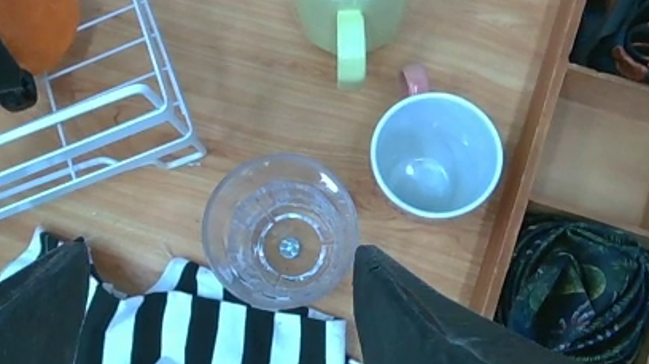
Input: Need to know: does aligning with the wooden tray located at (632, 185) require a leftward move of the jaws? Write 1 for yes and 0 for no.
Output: 0
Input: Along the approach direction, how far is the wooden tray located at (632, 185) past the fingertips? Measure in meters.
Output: 0.167 meters.
